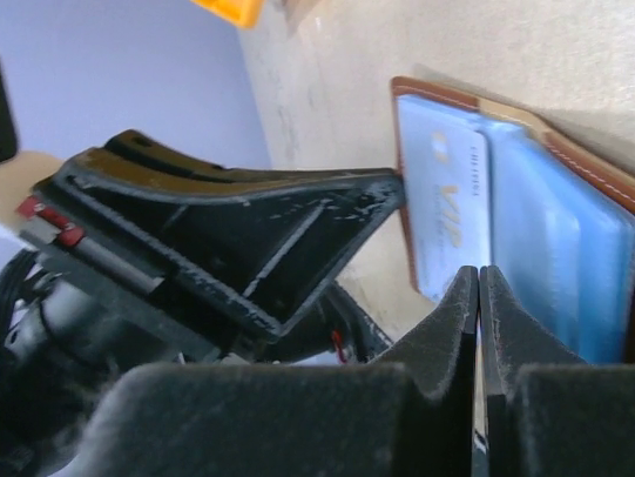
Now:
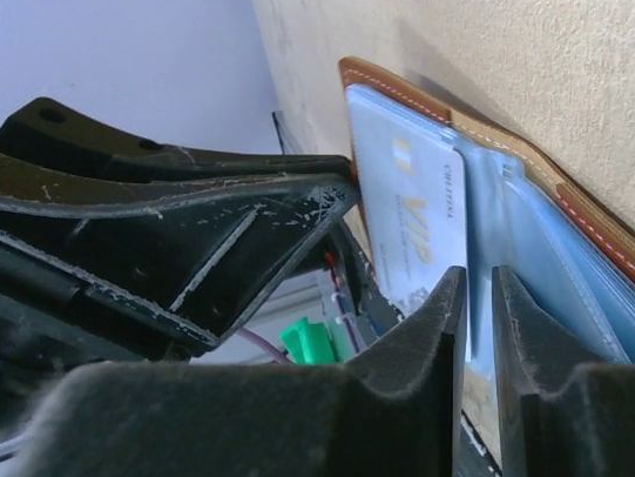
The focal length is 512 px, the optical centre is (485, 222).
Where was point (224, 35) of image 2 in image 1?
[235, 157]
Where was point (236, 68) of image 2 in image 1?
hidden
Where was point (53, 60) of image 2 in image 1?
hidden
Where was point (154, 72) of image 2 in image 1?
hidden
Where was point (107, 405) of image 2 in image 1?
on the gripper
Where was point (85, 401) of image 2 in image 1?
on the gripper
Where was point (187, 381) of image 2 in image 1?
on the gripper
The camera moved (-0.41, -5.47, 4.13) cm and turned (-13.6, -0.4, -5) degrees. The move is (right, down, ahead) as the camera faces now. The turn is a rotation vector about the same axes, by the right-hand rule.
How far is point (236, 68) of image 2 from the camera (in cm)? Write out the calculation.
Same point in image 1: hidden, so can't triangulate
Depth by eye ≈ 65.8 cm
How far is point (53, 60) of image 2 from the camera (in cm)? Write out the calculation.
Same point in image 1: hidden, so can't triangulate
Depth by eye ≈ 56.8 cm
